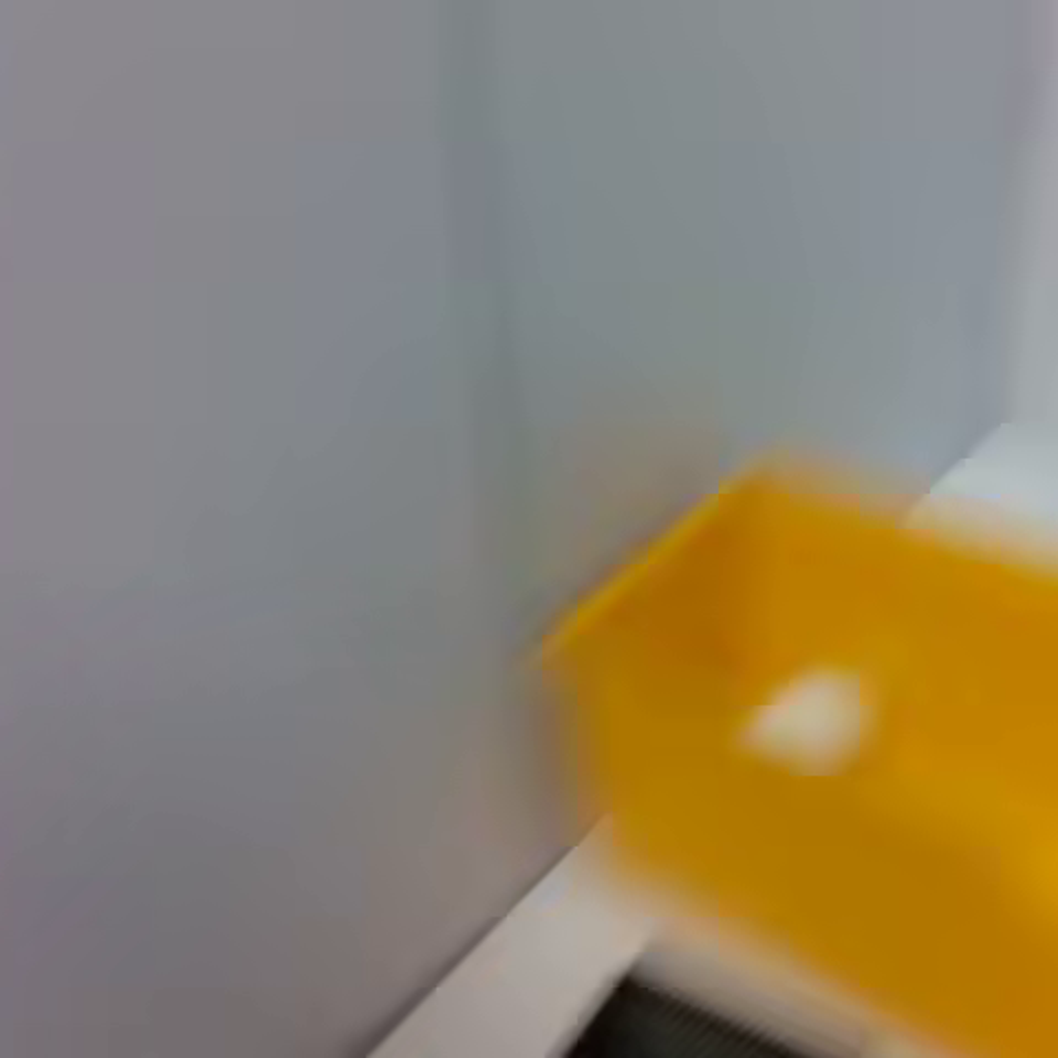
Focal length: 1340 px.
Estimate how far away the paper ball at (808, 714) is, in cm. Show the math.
True span ≈ 4.1 cm
Endpoints: (775, 696), (858, 741)
Apparent span = sqrt((858 - 775)^2 + (741 - 696)^2) = 94 px
Distance from the camera = focal length * true span / apparent span = 1340 * 4.1 / 94 = 58.4 cm
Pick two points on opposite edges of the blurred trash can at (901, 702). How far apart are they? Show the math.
True span ≈ 16.6 cm
Endpoints: (782, 947), (977, 547)
Apparent span = sqrt((977 - 782)^2 + (947 - 547)^2) = 445 px
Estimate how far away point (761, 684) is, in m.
0.58
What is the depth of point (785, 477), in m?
0.55
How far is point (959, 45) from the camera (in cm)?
56.4
